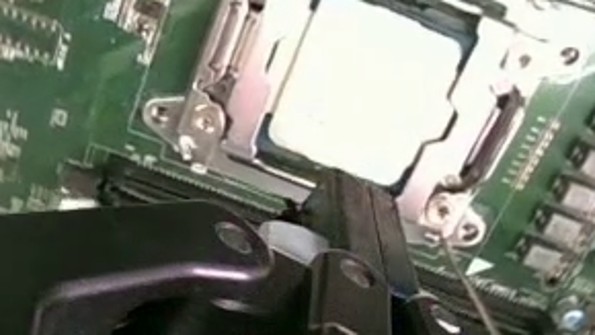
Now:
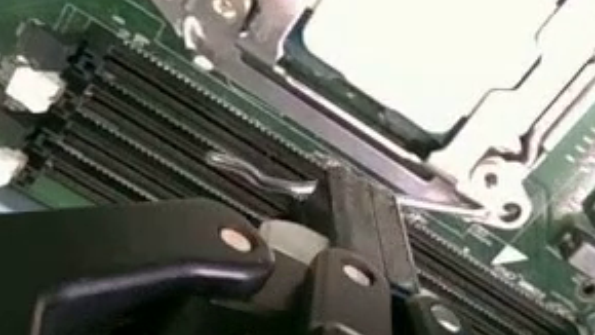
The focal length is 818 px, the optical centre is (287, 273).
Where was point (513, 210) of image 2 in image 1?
[472, 229]
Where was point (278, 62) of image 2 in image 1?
[255, 156]
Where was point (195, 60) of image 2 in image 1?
[193, 166]
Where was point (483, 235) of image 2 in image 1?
[452, 254]
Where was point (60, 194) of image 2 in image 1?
hidden
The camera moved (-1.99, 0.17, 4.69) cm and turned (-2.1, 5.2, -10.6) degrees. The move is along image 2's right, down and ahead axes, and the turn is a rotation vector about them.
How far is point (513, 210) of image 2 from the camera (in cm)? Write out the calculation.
Match in image 1: (472, 229)
Lens distortion: small
Without the rotation = (472, 229) rotated by (2.1, -5.2, 10.6) degrees = (404, 228)
Shift in x = 404 - 513 = -109 px
Pixels from centre = 404 - 287 = 117 px
Depth = (focal length * move right - pixels from centre * move ahead) / shift = (818 * (-1.99) - 117 * 4.69) / (-109) = (-1627.82 - 548.73) / (-109) = -2176.55 / (-109) = 20.0 cm
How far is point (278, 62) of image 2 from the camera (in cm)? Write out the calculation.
Match in image 1: (255, 156)
Lens distortion: small
Without the rotation = (255, 156) rotated by (2.1, -5.2, 10.6) degrees = (205, 114)
Shift in x = 205 - 278 = -73 px
Pixels from centre = 205 - 287 = -82 px
Depth = (focal length * move right - pixels from centre * move ahead) / shift = (818 * (-1.99) - (-82) * 4.69) / (-73) = (-1627.82 - (-384.58)) / (-73) = -1243.24 / (-73) = 17.0 cm
